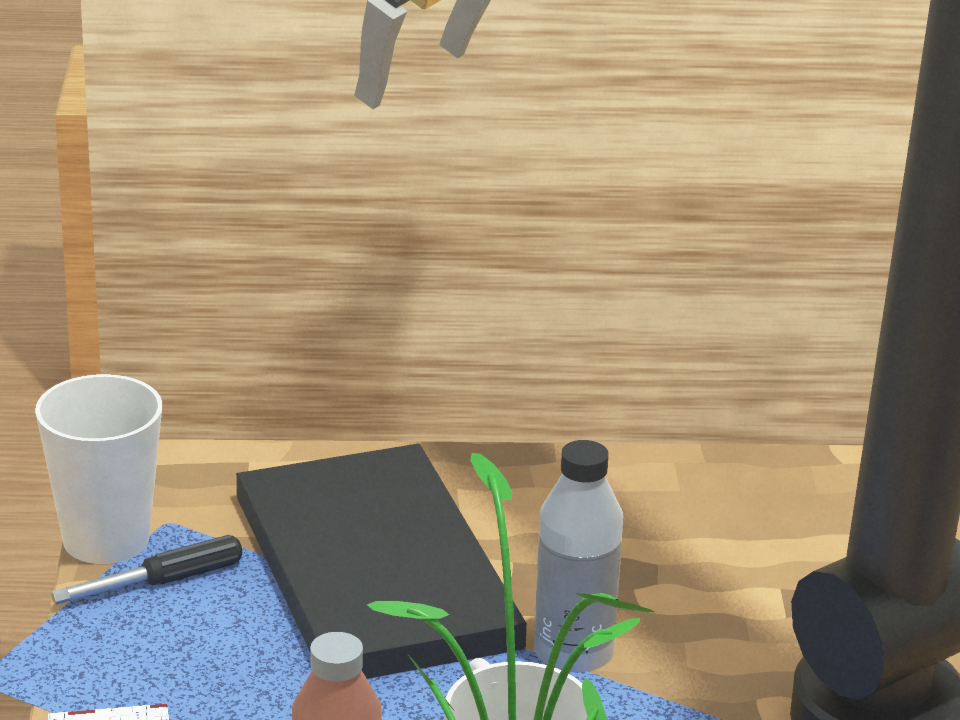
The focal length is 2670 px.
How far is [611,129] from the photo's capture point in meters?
2.112

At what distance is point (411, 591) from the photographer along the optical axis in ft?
5.882

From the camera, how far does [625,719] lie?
1.717 meters

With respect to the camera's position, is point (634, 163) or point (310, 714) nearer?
point (310, 714)

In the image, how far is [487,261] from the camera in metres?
2.171

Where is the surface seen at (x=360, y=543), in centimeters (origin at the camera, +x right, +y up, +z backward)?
(-8.2, -12.6, -183.9)

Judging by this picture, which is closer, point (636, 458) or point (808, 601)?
point (808, 601)

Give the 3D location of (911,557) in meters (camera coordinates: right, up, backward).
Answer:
(0.260, -0.119, -1.612)

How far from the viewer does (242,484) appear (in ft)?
6.230

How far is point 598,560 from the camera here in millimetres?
1715

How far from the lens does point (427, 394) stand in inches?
87.96

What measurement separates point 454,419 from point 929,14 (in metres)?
0.871

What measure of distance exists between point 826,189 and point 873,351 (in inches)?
6.30

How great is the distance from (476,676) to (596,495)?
154mm

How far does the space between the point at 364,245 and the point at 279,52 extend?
18.2cm

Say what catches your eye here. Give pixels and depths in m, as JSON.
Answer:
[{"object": "screwdriver", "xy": [162, 568], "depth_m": 1.819}, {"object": "bottle", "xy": [578, 556], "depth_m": 1.711}]

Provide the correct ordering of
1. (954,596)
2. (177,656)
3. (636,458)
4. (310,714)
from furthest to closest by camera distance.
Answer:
(636,458) → (177,656) → (954,596) → (310,714)

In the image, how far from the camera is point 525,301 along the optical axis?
2191mm
